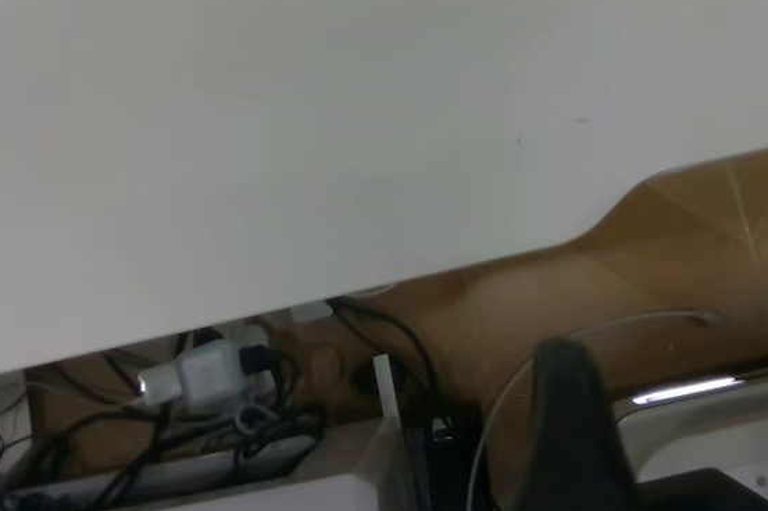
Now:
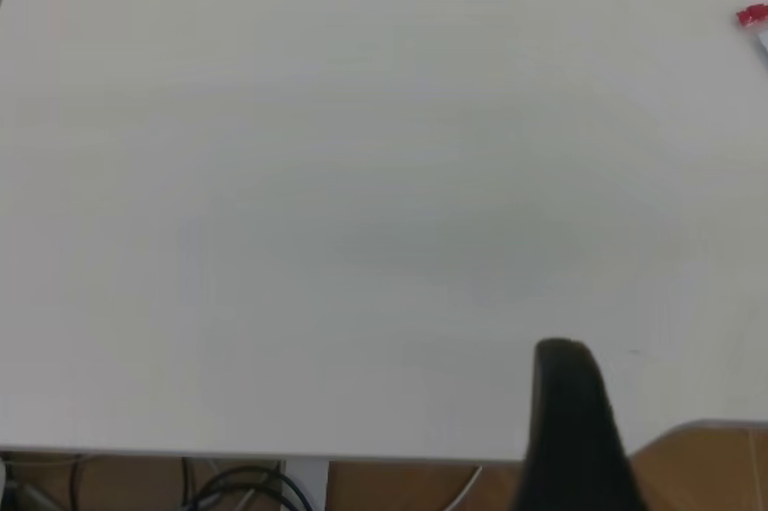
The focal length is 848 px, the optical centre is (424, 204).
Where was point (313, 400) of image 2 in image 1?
[264, 254]
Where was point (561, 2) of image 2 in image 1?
out of view
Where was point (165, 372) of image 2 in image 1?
[104, 263]
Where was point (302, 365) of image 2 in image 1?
[242, 221]
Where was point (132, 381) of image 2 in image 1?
[73, 280]
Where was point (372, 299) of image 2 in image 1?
[296, 132]
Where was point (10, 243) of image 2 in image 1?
out of view
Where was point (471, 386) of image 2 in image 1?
[421, 198]
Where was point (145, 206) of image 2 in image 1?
[15, 89]
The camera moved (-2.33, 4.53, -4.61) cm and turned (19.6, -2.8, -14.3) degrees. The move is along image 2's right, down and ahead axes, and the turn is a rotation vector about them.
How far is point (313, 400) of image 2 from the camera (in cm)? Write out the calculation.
In image 1: (264, 254)
Lens distortion: small
Corrected for the turn = (264, 254) rotated by (-19.6, 2.8, 14.3) degrees = (251, 518)
Disparity in y = 518 − 400 = 118 px
Pixels from centre = 518 − 204 = 314 px
Depth = (focal length × move down − pixels from centre × move ahead) / disparity = (848 × 4.53 − 314 × (-4.61)) / 118 = (3841.44 − (-1447.54)) / 118 = 5288.98 / 118 = 44.8 cm
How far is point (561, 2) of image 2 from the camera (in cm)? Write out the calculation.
In image 1: out of view, so can't triangulate
Depth ≈ 56.9 cm
